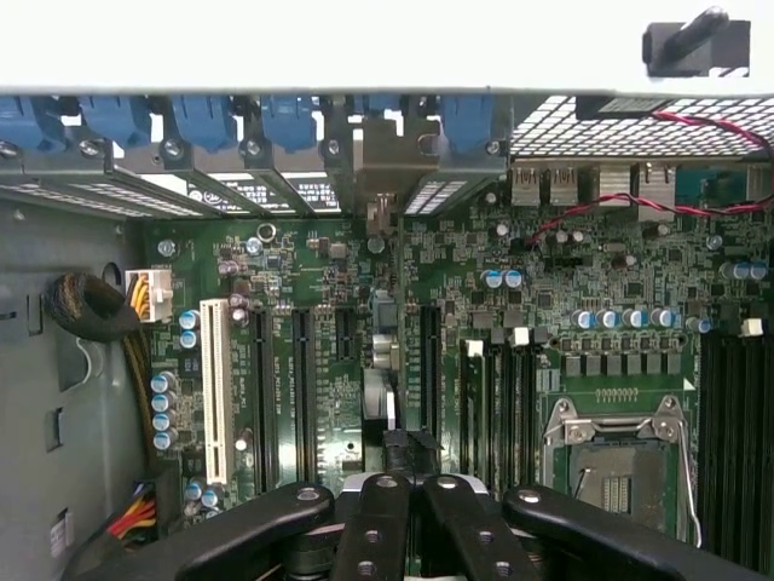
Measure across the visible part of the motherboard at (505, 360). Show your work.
Real span ≈ 27.6 cm
Opposite edges: (153, 348), (707, 368)
Span in pixels = √((707 - 153)² + (368 - 348)²) = 554 px
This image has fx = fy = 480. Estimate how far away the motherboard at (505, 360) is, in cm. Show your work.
Depth = focal length × real span / span in pixels = 480 × 27.6 / 554 = 23.9 cm
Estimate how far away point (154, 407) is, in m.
0.22
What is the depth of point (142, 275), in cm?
20.4
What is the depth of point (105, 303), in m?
0.18
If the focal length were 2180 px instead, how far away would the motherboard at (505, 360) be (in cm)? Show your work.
Depth = focal length × real span / span in pixels = 2180 × 27.6 / 554 = 108.6 cm
